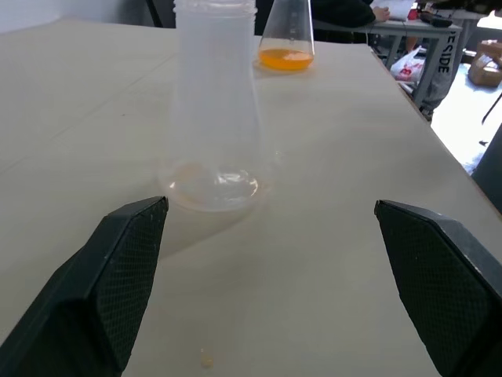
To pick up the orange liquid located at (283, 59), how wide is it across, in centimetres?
approx. 3.1 centimetres
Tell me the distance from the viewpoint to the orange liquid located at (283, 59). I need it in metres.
approx. 0.499 metres
